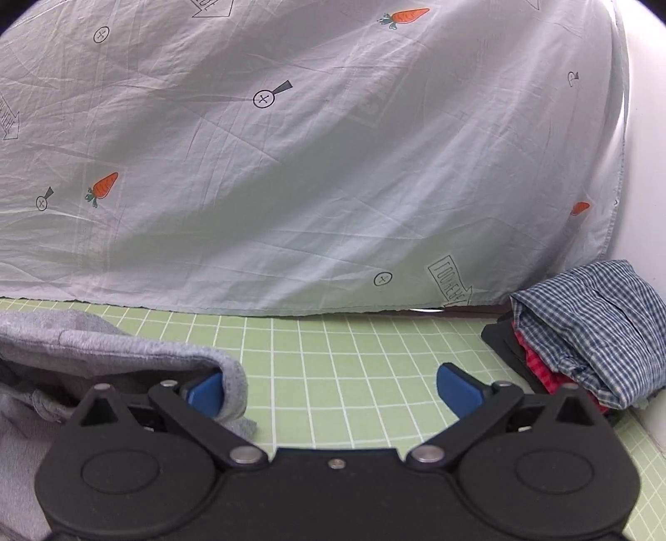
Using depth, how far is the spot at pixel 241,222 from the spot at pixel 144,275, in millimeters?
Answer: About 187 mm, straight-line.
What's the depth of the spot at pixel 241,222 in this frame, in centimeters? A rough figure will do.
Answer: I'd estimate 40 cm.
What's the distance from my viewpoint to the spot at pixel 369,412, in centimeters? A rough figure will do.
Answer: I'd say 33 cm.
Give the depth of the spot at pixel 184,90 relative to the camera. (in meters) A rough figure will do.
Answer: The camera is 0.31 m from the spot at pixel 184,90.
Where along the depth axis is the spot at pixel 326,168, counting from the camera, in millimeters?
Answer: Depth: 382 mm.
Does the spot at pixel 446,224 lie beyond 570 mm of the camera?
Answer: No.
